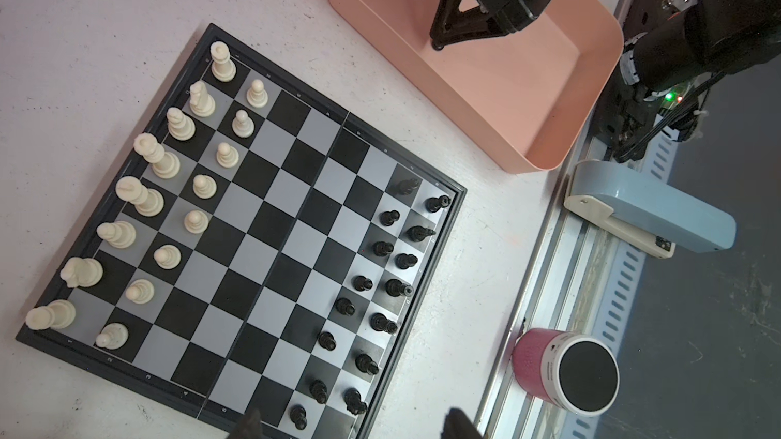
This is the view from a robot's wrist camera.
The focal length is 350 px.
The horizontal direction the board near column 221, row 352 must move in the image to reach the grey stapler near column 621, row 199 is right.
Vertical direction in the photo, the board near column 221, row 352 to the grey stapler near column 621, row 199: up.
